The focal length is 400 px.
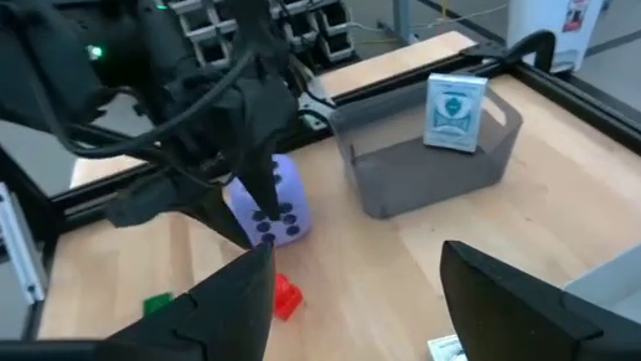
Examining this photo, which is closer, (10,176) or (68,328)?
(68,328)

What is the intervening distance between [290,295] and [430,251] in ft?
0.510

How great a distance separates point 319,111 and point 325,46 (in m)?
1.669

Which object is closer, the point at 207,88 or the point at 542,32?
the point at 207,88

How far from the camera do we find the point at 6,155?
0.476 metres

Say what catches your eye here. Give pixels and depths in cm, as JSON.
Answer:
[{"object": "purple white-dotted die", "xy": [294, 192], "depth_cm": 43.8}]

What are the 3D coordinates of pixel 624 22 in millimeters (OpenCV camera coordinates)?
(1708, -885, 2258)

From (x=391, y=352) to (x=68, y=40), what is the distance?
1.098 feet

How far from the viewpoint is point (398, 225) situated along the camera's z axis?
462 millimetres

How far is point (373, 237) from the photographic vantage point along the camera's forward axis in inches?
17.89

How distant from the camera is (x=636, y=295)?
1.145ft

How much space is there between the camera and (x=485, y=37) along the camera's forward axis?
7.841 feet

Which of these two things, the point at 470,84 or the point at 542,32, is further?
the point at 542,32

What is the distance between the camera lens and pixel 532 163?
19.37 inches

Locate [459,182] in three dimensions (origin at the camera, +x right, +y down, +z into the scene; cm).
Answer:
(15.9, 0.3, 46.1)

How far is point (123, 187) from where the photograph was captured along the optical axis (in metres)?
0.587

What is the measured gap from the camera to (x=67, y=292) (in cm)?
47.8

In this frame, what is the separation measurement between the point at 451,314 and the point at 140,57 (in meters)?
0.253
